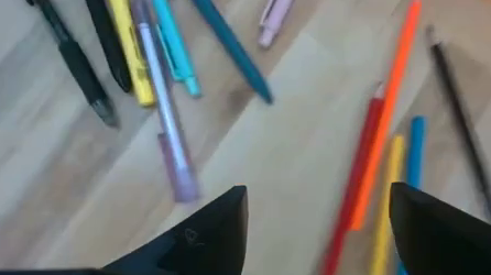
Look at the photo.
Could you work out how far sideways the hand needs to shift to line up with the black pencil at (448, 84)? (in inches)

4.0 inches right.

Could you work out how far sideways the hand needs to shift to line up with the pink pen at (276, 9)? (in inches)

0.6 inches left.

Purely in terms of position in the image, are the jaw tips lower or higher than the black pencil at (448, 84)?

Lower.

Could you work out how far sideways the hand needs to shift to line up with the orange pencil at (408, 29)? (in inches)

2.9 inches right.

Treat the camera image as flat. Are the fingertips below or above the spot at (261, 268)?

Above.

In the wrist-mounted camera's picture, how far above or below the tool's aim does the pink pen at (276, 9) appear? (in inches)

2.2 inches up.

